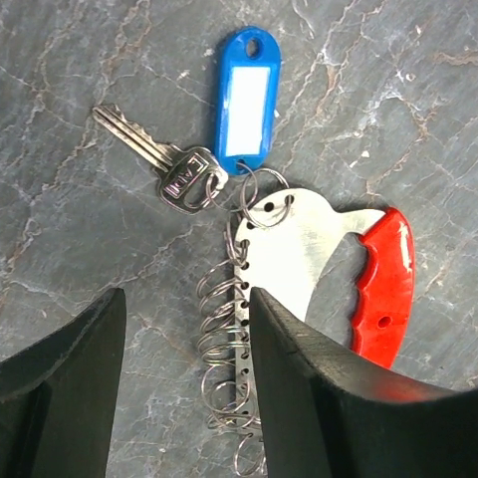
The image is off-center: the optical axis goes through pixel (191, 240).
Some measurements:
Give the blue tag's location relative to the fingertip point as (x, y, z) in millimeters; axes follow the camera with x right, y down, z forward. 21, -76, -10
